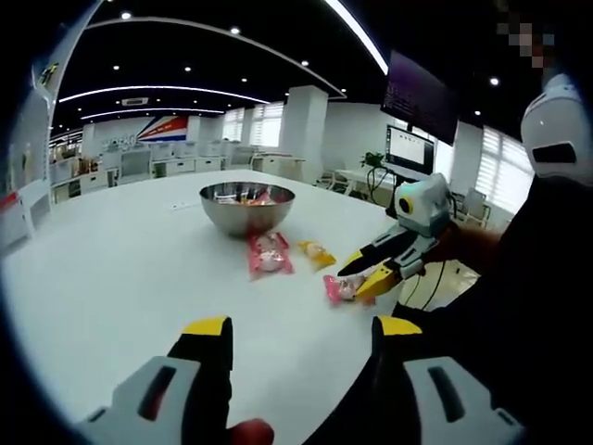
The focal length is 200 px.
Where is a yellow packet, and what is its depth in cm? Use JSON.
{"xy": [320, 257], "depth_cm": 33.8}
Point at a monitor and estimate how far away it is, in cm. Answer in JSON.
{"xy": [409, 150], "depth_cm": 90.8}
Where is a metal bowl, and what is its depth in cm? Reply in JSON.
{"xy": [235, 218], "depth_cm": 31.8}
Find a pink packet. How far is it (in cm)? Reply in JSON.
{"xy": [272, 252], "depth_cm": 31.3}
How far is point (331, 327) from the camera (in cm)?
21.1
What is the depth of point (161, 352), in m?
0.128
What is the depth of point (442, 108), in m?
0.732
